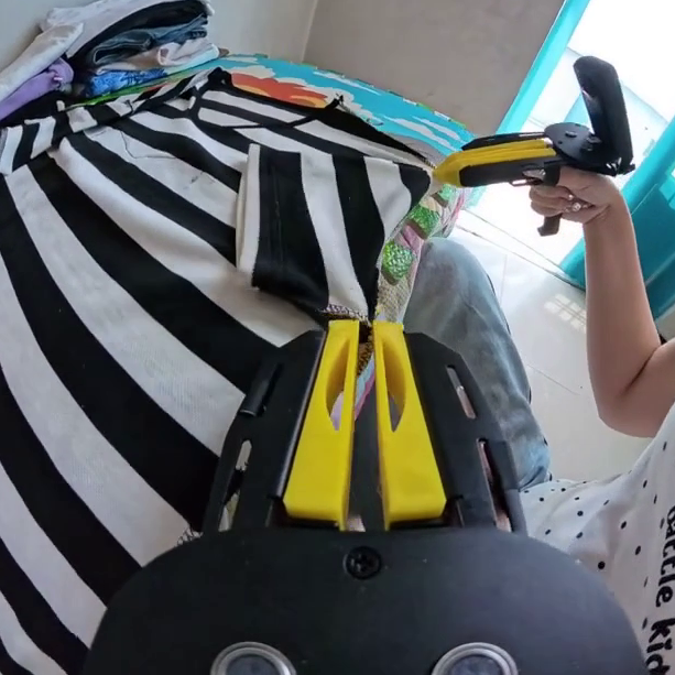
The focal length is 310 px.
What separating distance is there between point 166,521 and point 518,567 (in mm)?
201

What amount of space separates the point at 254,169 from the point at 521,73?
197.2 centimetres

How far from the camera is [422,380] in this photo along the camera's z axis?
9.1cm

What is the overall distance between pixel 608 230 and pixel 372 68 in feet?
6.937

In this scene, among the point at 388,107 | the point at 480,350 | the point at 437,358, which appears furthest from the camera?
the point at 388,107

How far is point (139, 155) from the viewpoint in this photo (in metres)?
0.351

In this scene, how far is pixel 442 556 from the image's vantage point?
0.152 feet

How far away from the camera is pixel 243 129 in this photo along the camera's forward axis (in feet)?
1.419

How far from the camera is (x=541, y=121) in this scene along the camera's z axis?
58.72 inches

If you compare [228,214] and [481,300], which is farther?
[481,300]

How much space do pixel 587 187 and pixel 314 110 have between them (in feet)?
1.716

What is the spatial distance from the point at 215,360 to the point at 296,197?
0.720 feet

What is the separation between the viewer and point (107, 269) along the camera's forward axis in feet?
0.814

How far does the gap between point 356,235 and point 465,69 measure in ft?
6.376

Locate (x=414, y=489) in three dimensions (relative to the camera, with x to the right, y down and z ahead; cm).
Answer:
(1.7, 3.5, 6.5)

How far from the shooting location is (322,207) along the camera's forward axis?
13.52 inches

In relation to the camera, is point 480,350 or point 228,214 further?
point 480,350

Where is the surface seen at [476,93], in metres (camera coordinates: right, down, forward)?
(0.828, -1.522, 1.415)

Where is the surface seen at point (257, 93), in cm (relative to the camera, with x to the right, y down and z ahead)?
(-20.0, -54.7, 55.8)

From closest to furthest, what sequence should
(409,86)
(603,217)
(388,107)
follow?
(603,217) < (388,107) < (409,86)

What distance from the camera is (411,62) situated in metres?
1.418

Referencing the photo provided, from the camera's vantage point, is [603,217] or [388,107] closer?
[603,217]

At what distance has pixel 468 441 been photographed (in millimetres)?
72
